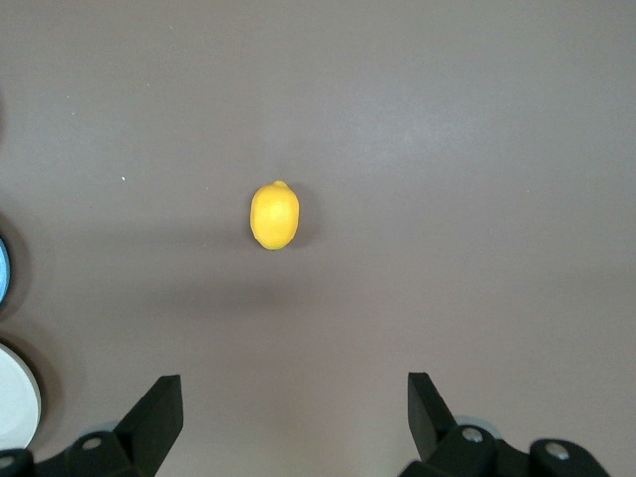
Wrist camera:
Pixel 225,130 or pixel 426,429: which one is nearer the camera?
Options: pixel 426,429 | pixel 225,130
pixel 426,429

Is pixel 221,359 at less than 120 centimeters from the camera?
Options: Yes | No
Yes

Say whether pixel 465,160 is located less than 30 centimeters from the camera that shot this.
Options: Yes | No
No

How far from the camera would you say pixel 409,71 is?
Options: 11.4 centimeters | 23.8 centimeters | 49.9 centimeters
49.9 centimeters

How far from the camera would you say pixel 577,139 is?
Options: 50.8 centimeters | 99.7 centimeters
50.8 centimeters

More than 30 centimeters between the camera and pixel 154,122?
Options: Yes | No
Yes

